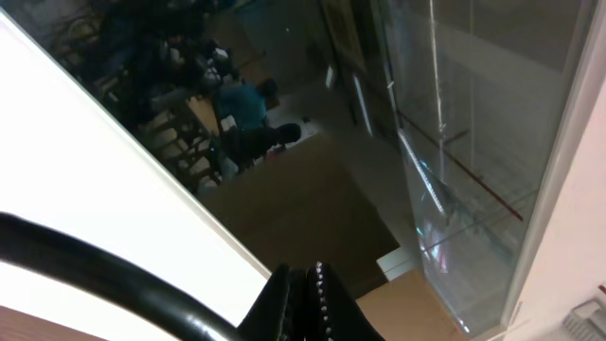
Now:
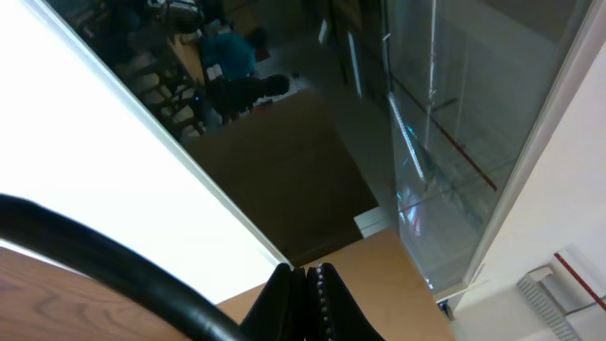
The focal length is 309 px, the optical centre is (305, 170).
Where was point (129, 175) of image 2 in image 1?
[150, 232]
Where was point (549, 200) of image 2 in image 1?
[582, 228]
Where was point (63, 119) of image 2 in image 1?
[90, 184]
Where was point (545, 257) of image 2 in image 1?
[589, 290]
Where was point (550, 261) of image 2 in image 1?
[596, 295]
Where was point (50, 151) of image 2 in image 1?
[77, 214]
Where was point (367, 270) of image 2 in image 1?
[395, 316]
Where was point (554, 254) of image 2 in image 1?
[598, 286]
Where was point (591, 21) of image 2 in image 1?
[591, 50]
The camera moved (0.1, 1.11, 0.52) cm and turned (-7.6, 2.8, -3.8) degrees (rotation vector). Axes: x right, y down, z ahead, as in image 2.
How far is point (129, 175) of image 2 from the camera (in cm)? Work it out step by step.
In image 1: (150, 232)
Lens distortion: small
With the camera's turn undone = (150, 232) rotated by (7.6, -2.8, 3.8) degrees = (131, 180)
Disparity in y = 180 - 175 = 5 px, too small to triangulate
Estimated depth ≈ 54.8 cm
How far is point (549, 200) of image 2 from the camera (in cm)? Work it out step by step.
In image 1: (582, 228)
Lens distortion: small
With the camera's turn undone = (582, 228) rotated by (7.6, -2.8, 3.8) degrees = (548, 201)
Disparity in x = 548 - 549 = -1 px, too small to triangulate
Estimated depth ≈ 140.4 cm
